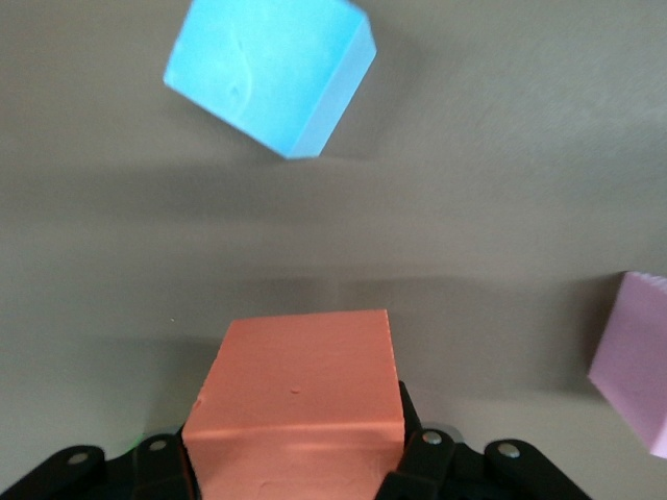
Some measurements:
is the camera less than 10 cm away from pixel (426, 69) Answer: No
Checking: how far is pixel (107, 410) from the orange block at (297, 396) in cm? Number only. Answer: 23.7
How far is the orange block at (297, 396) from me, looking through this camera in cm? Number only. Answer: 11.4
What is the depth value of pixel (348, 164) in cm? Number only. Answer: 21.5
Find the depth of pixel (530, 325). In cm, please. Number only. Answer: 21.7
What's the 3D distance pixel (21, 447) to pixel (530, 325) in cm? Number only. Answer: 37.2
